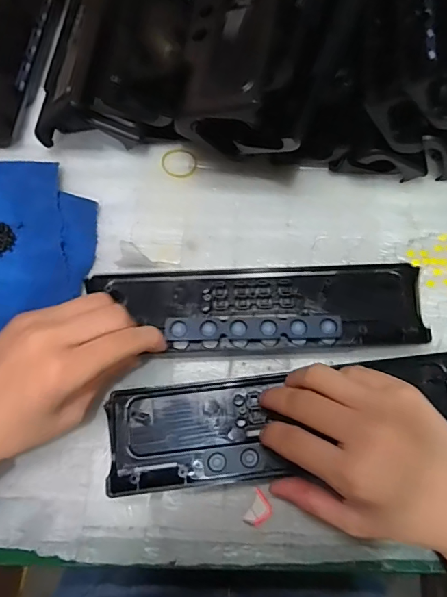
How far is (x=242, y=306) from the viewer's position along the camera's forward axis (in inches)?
13.57

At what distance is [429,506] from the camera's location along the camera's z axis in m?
0.232

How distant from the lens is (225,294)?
0.348 metres

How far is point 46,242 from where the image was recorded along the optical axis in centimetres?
37.4

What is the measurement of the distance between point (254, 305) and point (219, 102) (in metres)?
0.142

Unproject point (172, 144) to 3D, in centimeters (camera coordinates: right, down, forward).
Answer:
(-4.2, -13.5, 40.8)

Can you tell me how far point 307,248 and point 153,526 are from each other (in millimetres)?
230

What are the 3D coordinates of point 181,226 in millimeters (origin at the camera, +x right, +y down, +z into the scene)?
(-33, -59, 383)

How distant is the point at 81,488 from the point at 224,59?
30.2cm

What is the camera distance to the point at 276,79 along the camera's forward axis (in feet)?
0.968

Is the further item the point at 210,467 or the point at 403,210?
the point at 403,210

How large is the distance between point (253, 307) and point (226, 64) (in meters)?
0.167

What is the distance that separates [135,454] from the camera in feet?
1.015

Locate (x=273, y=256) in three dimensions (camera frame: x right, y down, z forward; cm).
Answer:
(4.1, -3.4, 36.5)

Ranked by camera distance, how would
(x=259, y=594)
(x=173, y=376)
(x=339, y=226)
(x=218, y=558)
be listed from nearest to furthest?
1. (x=218, y=558)
2. (x=173, y=376)
3. (x=339, y=226)
4. (x=259, y=594)

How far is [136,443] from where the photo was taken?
31.2cm

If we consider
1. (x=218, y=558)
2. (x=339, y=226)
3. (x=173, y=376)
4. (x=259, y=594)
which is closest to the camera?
(x=218, y=558)

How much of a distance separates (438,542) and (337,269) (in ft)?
0.640

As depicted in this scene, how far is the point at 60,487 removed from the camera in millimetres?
310

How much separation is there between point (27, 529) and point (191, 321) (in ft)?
0.568

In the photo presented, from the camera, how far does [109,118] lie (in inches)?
14.89

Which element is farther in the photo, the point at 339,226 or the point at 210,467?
the point at 339,226
